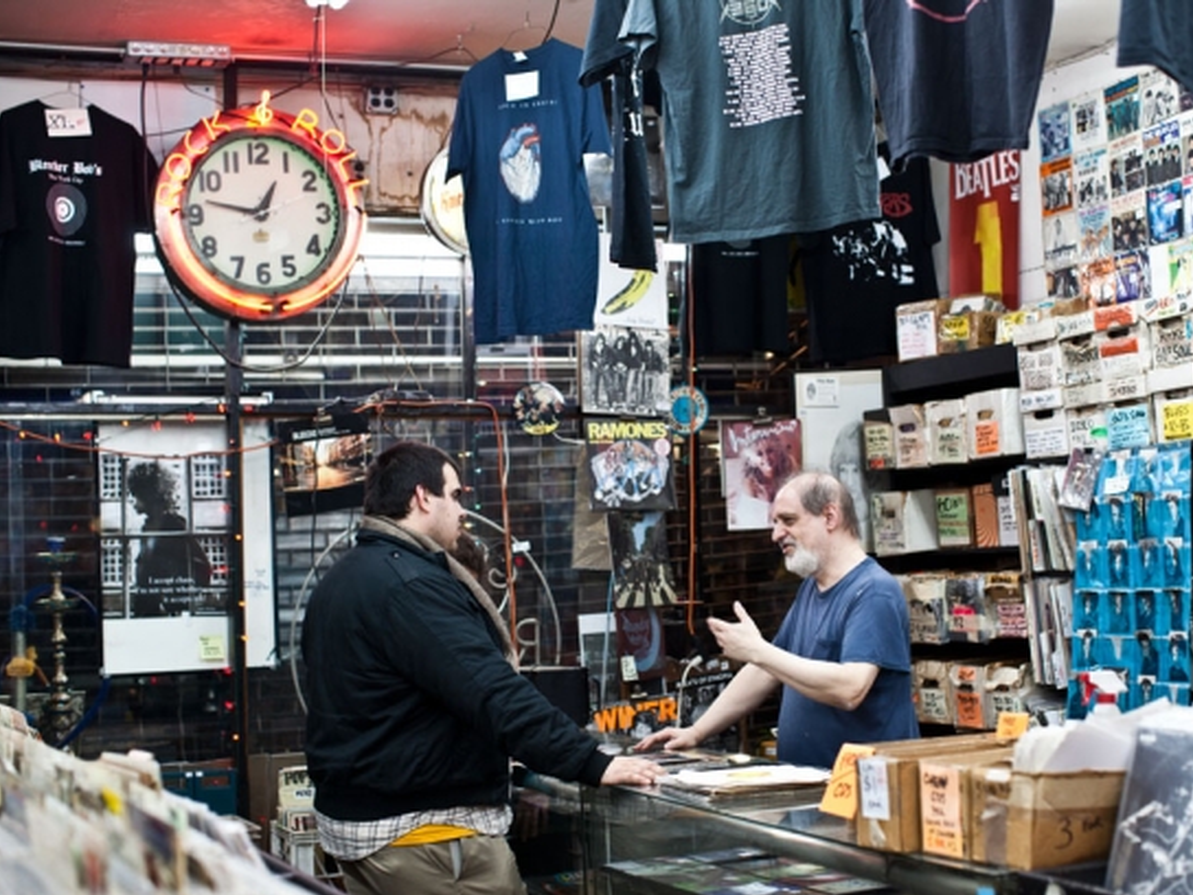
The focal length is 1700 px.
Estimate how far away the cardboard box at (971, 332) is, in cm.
725.4
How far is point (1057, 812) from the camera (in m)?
2.67
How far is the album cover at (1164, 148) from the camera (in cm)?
683.2
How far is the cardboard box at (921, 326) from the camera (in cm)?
746.9
